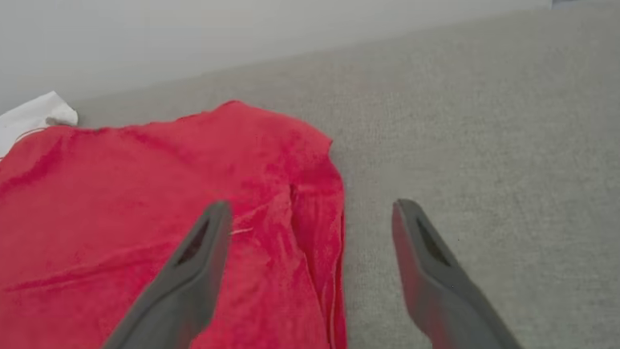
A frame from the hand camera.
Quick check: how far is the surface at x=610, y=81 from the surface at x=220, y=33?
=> 460 mm
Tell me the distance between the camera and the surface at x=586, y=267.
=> 178 mm
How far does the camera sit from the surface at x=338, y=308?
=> 186 mm
